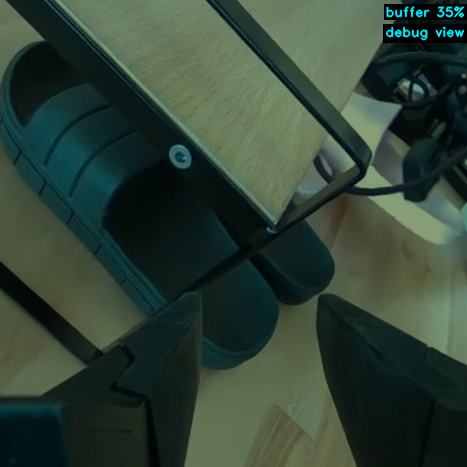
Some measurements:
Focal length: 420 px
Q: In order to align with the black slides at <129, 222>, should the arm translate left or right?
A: left
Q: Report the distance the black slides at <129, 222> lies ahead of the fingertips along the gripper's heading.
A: about 13.6 cm
